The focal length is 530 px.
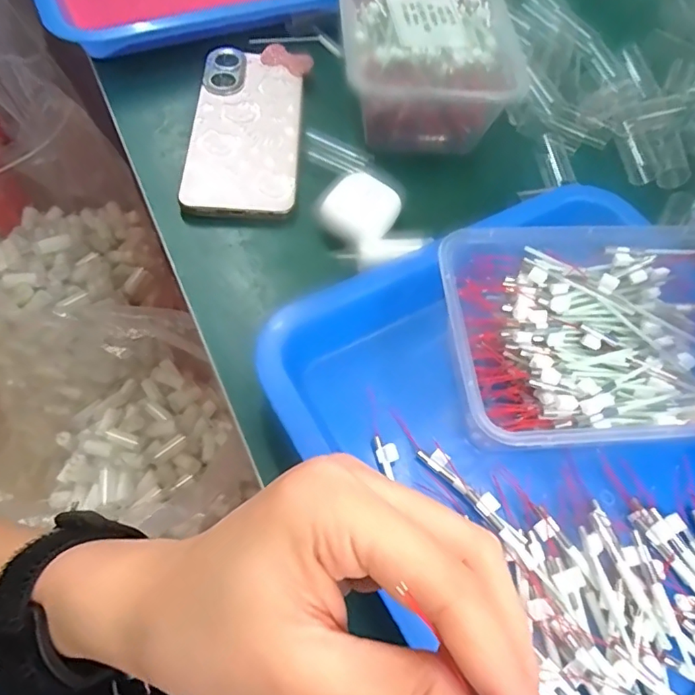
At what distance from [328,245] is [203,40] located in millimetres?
214

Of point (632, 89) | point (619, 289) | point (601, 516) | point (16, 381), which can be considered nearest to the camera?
point (601, 516)

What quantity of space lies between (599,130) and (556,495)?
0.297 m

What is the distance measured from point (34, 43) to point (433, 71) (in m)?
0.608

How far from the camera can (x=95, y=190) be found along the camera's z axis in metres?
0.801

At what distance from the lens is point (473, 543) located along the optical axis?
0.145 metres

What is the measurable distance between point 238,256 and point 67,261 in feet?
1.629

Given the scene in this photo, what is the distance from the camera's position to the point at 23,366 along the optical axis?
750mm

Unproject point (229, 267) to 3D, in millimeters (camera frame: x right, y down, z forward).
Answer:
(-73, -50, 333)

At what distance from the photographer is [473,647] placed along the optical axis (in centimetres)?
12.0

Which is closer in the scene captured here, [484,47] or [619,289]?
[619,289]

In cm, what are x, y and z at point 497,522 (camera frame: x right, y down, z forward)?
(7.2, 8.4, 25.7)

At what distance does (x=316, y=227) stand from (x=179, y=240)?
0.089 meters

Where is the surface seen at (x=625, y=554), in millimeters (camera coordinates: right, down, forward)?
(131, 97, 251)

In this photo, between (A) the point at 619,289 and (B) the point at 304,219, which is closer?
(A) the point at 619,289

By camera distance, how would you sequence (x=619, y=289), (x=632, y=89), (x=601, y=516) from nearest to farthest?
(x=601, y=516), (x=619, y=289), (x=632, y=89)

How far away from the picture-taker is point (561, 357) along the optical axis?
0.280m

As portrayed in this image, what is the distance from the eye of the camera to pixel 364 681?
12.8cm

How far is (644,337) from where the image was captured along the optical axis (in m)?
0.285

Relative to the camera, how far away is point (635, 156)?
0.408m

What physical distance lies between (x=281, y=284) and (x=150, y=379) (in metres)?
0.541

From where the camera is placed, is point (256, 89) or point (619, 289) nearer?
point (619, 289)

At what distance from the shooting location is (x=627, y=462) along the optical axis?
0.940 ft
